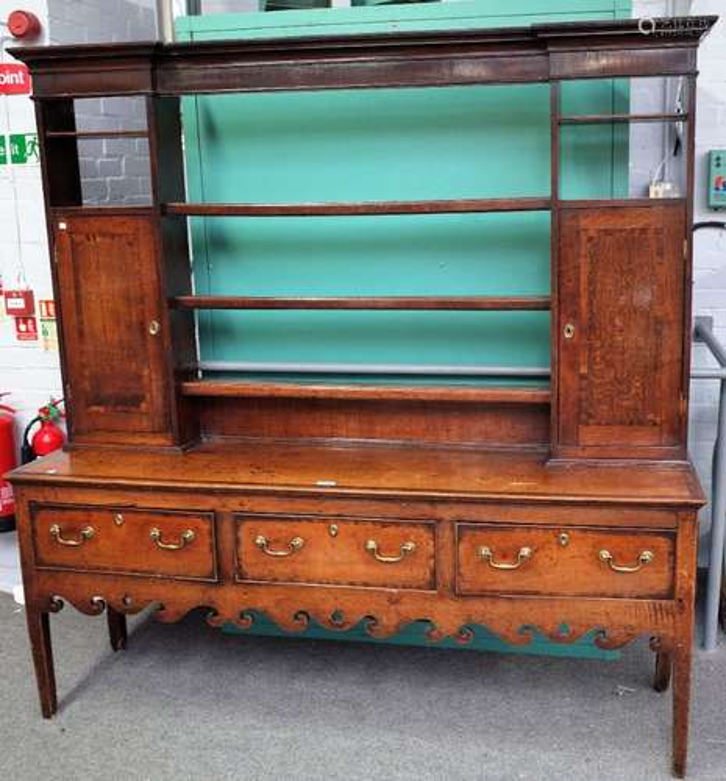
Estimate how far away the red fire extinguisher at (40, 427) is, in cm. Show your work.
Endpoints: (61, 399), (23, 463)
True size ≈ 27.5 cm
Size in pixels = √((61 - 23)² + (463 - 399)²) = 74 px
Focal length ≈ 940 px
Depth = focal length × true size / size in pixels = 940 × 27.5 / 74 = 349.3 cm
